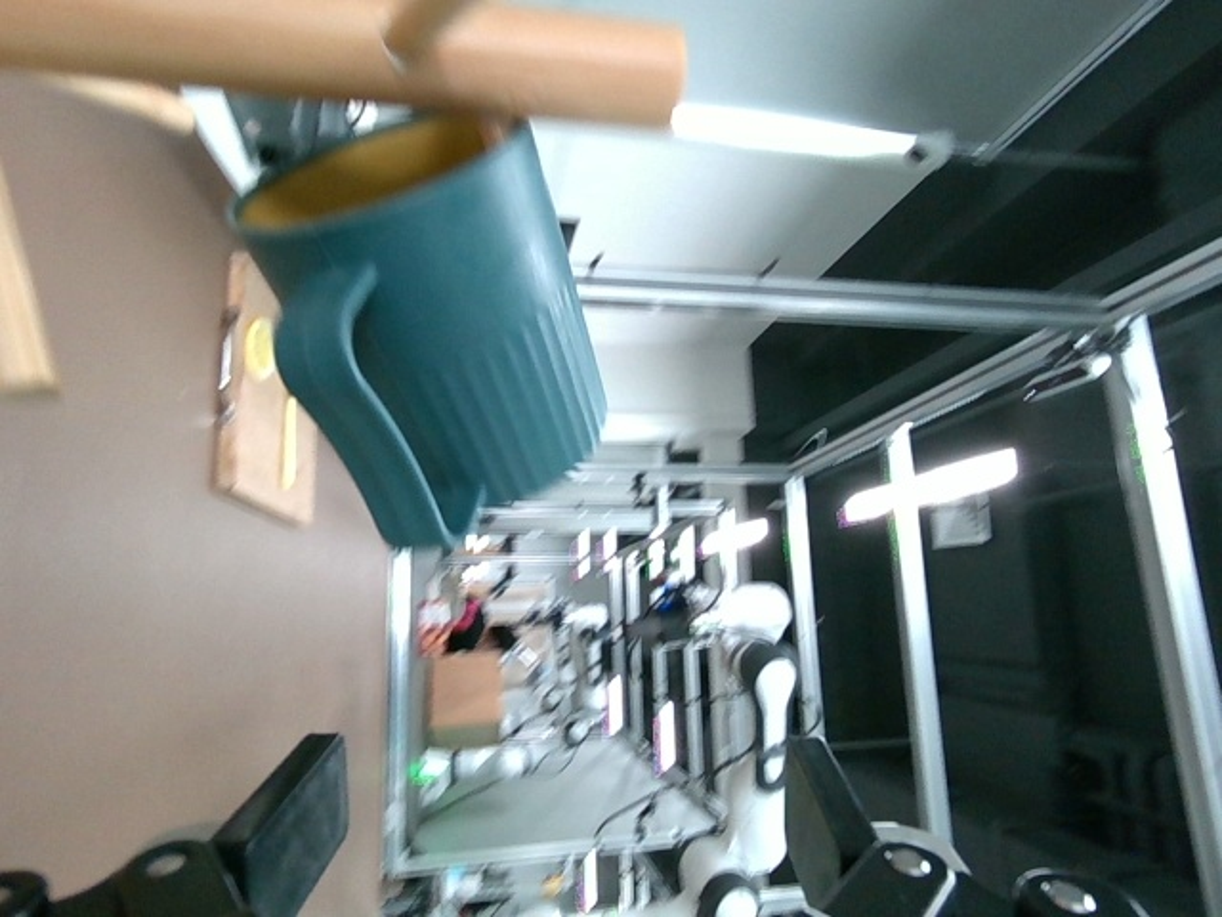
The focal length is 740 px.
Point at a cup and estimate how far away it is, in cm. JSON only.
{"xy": [434, 348], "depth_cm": 17.1}
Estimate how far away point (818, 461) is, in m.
1.970
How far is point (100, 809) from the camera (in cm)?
48.0
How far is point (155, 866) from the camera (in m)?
0.102
